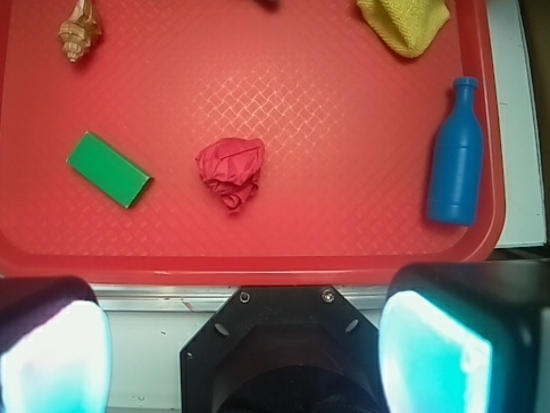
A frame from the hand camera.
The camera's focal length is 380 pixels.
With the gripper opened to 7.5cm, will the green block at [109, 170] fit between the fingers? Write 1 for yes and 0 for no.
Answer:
1
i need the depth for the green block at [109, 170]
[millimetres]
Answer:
288mm
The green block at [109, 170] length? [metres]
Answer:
0.063m
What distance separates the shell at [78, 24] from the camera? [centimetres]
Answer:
28.4cm
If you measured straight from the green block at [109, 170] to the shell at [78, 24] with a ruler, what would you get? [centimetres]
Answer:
11.5cm
